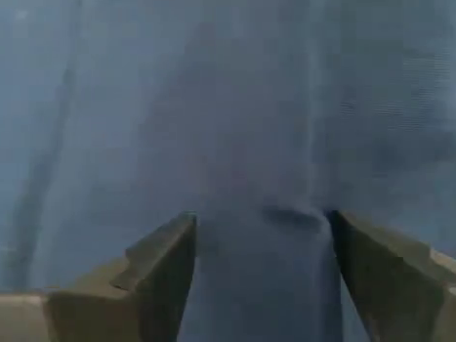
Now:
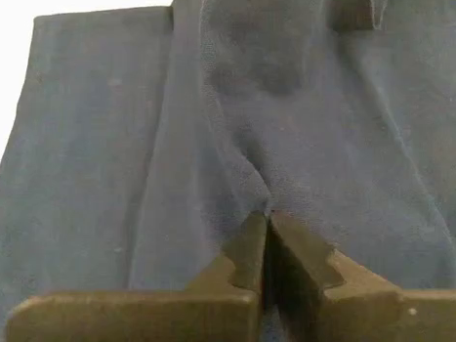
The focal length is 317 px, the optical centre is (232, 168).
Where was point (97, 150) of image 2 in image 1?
[2, 132]
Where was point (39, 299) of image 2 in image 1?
on the gripper
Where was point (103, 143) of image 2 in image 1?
[15, 123]
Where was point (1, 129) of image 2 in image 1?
out of view
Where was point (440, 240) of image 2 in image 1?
out of view
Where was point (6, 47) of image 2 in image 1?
out of view
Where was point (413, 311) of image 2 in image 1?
on the gripper
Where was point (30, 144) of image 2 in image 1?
out of view
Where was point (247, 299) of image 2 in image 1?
on the gripper
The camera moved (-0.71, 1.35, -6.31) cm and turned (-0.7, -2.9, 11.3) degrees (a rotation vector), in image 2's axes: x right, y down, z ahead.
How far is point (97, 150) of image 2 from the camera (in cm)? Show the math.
Same point in image 1: (2, 132)
Lens distortion: small
With the camera's turn undone = (2, 132) rotated by (0.7, 2.9, -11.3) degrees = (23, 172)
Parallax in x = 23 - 97 = -74 px
Pixels from centre = 23 - 232 = -209 px
Depth = (focal length · move right - pixels from centre · move ahead) / parallax = (317 · (-0.71) - (-209) · (-6.31)) / (-74) = (-225.07 - 1318.79) / (-74) = -1543.86 / (-74) = 20.9 cm
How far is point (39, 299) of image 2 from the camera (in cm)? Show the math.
Same point in image 1: it moves with the camera, so can't triangulate
Estimated depth ≈ 3.4 cm
